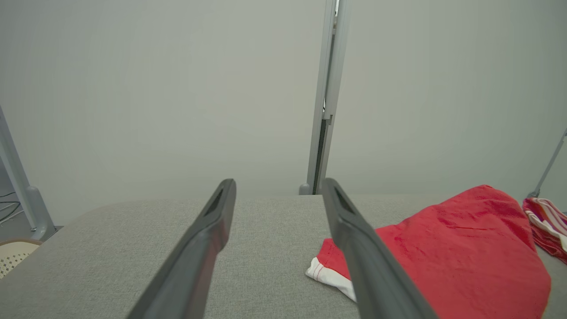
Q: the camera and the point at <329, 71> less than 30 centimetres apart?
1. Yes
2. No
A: 2.
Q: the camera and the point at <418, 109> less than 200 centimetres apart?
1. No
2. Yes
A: 2.
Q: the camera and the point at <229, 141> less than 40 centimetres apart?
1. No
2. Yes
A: 1.
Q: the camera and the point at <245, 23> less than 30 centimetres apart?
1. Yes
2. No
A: 2.
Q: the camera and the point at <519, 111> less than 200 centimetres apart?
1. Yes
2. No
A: 1.
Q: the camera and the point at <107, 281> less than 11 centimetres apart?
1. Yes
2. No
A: 2.
